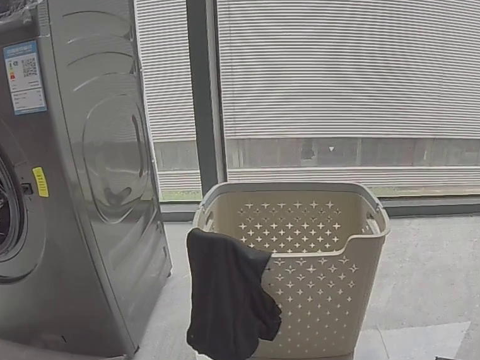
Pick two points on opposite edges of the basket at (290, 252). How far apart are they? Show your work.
Real size ≈ 41.7 cm
Edges: (290, 184), (290, 358)
Size in pixels = 358 − 184 = 174 px
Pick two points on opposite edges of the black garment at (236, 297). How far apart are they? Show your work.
Real size ≈ 15.5 cm
Edges: (191, 297), (271, 297)
Size in pixels = 271 − 191 = 80 px
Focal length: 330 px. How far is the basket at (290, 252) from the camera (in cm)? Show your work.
Distance = focal length × real size ÷ size in pixels = 330 × 41.7 ÷ 174 = 79.1 cm
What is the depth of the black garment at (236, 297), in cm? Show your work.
Distance = focal length × real size ÷ size in pixels = 330 × 15.5 ÷ 80 = 63.9 cm
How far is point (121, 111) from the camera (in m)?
0.68
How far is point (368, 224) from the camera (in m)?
0.74
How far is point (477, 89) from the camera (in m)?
1.20
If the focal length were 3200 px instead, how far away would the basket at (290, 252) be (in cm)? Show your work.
Distance = focal length × real size ÷ size in pixels = 3200 × 41.7 ÷ 174 = 766.9 cm
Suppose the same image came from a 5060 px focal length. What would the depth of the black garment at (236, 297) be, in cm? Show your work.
Distance = focal length × real size ÷ size in pixels = 5060 × 15.5 ÷ 80 = 980.4 cm
